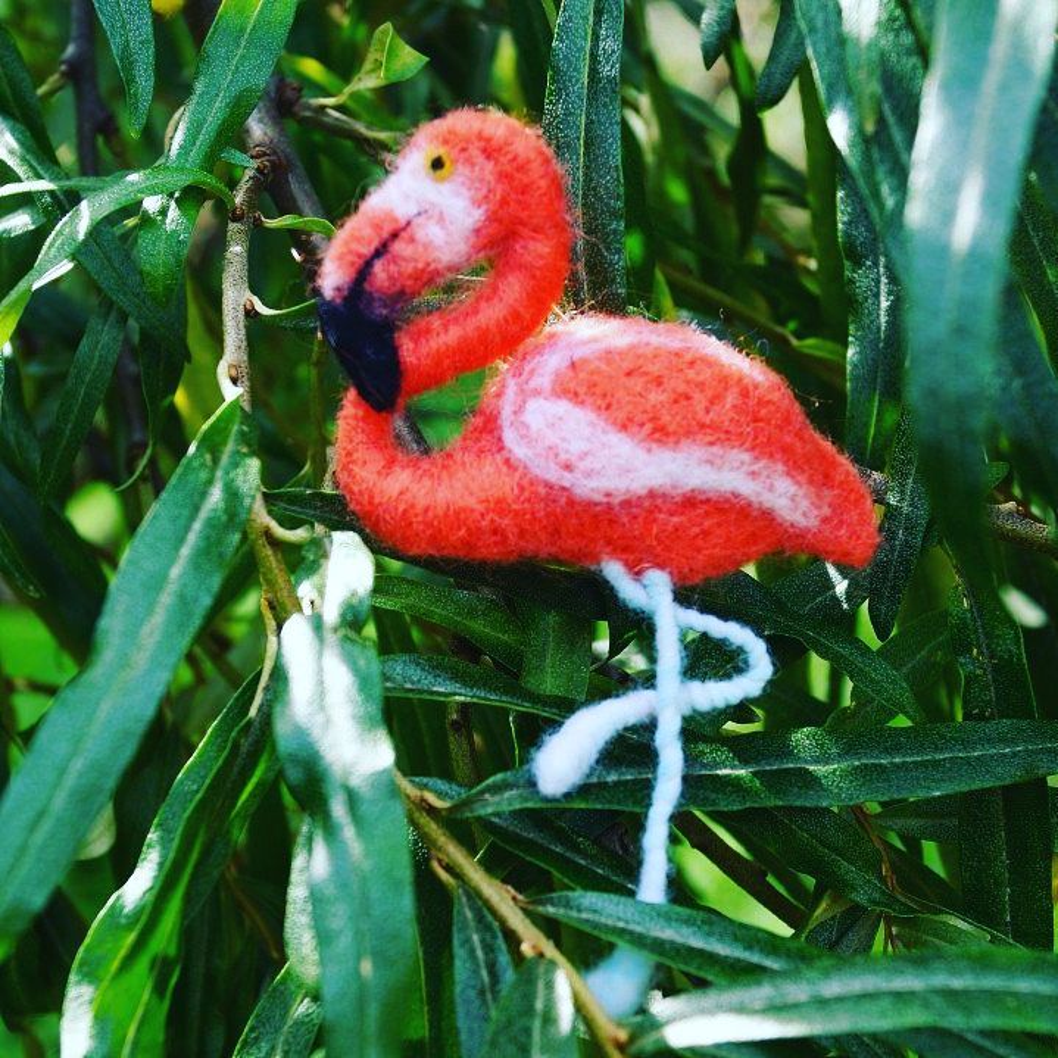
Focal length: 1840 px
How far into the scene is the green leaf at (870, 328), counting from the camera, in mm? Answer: 228 mm
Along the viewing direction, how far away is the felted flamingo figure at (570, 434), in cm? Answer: 19.3 cm
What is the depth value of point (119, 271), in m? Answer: 0.227 m
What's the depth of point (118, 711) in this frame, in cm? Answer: 16.9 cm
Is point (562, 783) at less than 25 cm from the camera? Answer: yes
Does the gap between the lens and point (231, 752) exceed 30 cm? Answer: no
